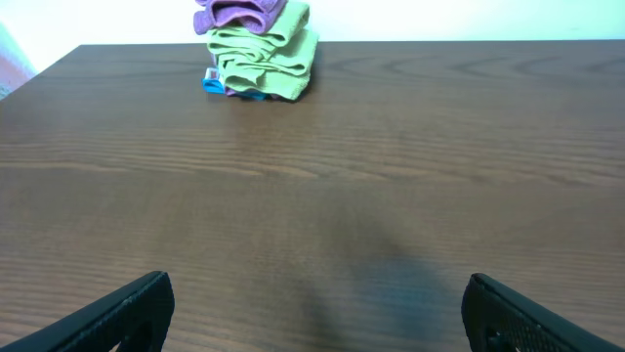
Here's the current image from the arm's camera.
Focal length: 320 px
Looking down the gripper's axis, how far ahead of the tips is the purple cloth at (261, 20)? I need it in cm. Roughly 35.7 cm.
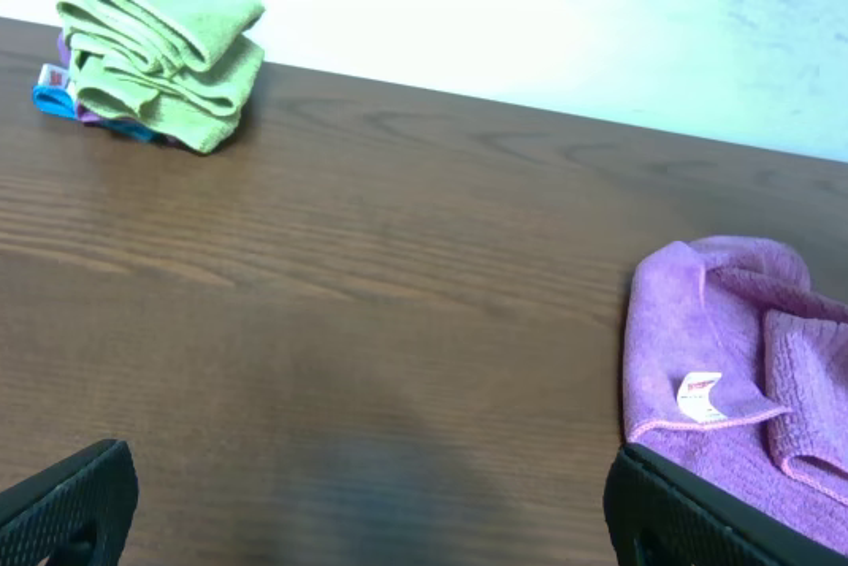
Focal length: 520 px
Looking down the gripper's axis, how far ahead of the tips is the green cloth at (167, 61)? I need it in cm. Roughly 32.5 cm.
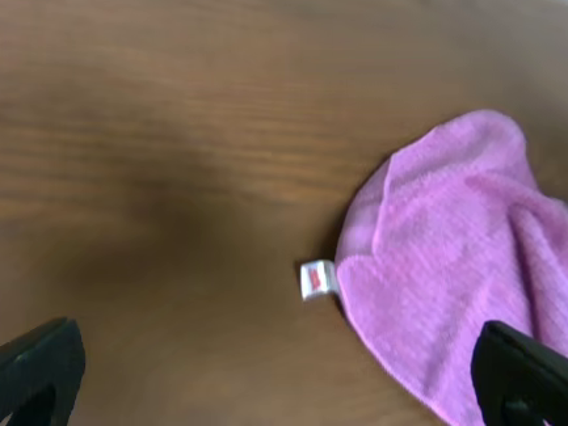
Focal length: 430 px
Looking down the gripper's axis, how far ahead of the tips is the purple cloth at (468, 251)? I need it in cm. Roughly 22.4 cm.
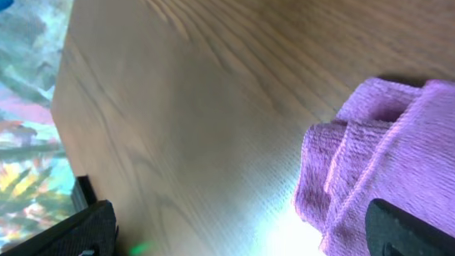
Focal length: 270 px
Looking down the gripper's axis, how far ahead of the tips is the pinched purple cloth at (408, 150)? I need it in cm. Roughly 5.2 cm.
